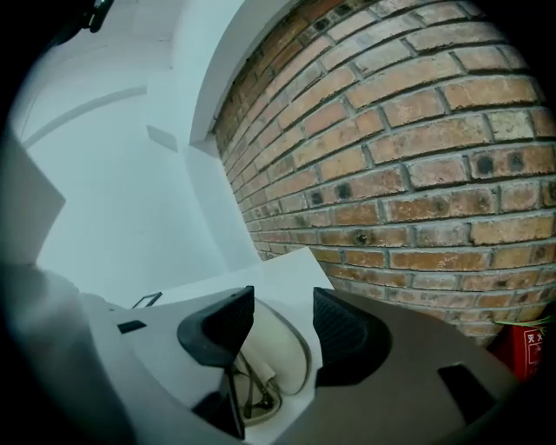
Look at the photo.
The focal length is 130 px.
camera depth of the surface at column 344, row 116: 21.0 cm
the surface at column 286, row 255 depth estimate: 42.2 cm
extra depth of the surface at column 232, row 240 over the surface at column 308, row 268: 39.8 cm
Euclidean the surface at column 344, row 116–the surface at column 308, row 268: 35.2 cm
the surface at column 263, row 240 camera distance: 65.0 cm
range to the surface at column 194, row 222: 68.7 cm
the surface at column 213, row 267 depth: 70.6 cm
